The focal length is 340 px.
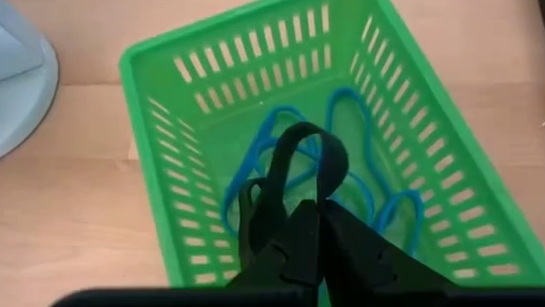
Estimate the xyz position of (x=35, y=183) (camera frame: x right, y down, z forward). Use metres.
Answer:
(-0.132, 0.016, 0.196)

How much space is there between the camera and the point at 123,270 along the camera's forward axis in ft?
0.57

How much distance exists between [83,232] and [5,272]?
4.3 cm

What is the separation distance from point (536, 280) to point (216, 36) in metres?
0.15

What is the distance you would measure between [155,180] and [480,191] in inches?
4.47

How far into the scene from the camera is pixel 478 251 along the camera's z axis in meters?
0.12

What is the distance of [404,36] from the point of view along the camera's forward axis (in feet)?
0.43

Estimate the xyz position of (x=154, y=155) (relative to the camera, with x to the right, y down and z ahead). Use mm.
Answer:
(-43, 1, 129)

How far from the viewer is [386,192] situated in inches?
6.46

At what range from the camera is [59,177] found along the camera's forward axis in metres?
0.20

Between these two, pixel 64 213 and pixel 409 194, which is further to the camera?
pixel 64 213

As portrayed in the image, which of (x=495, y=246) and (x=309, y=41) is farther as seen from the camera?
(x=309, y=41)

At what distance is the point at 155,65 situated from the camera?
5.94 inches

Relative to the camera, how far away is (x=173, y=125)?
0.16 m

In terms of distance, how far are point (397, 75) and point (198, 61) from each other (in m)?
0.09

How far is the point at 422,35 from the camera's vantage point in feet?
0.65

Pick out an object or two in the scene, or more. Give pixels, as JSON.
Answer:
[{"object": "dark rubber band", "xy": [296, 165]}]

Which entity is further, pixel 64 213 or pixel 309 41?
pixel 64 213
